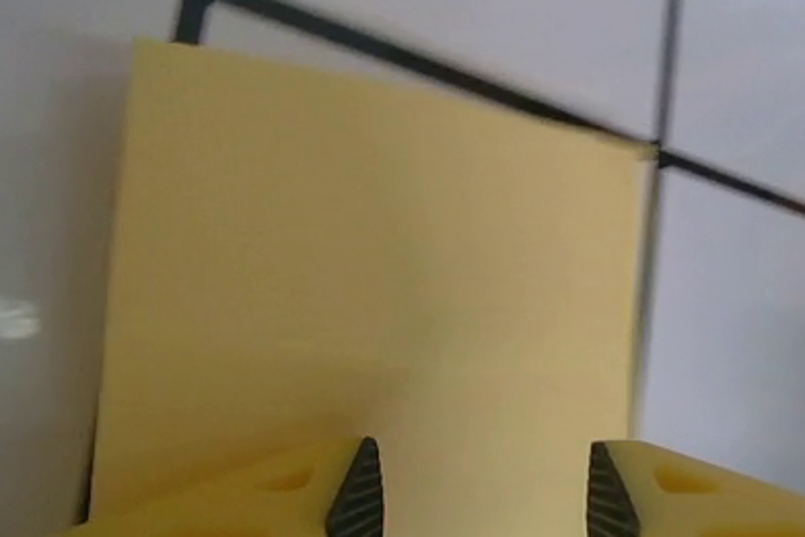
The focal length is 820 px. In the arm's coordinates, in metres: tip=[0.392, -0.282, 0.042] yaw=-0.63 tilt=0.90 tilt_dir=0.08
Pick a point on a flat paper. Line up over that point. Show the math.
Flat paper: pixel (373, 258)
Spot straight below the gripper: (338, 431)
Offset right in the picture ≈ 0.006 m
Offset up in the picture ≈ 0.024 m
Picture right, in the arm's axes = (cos(yaw), sin(yaw)) = (cos(-0.63), sin(-0.63)) = (0.808, -0.589)
Picture up, in the arm's axes = (-sin(yaw), cos(yaw)) = (0.589, 0.808)
Move = offset right * picture right + offset up * picture up = 0.006 * (0.808, -0.589) + 0.024 * (0.589, 0.808) = (0.019, 0.016) m
New position = tip + move = (0.392, -0.282) + (0.019, 0.016) = (0.411, -0.266) m
Length of the move = sqrt(0.019^2 + 0.016^2) = 0.025 m
Lined up before the move (within 0.02 m)? 0.025 >= 0.02, so no
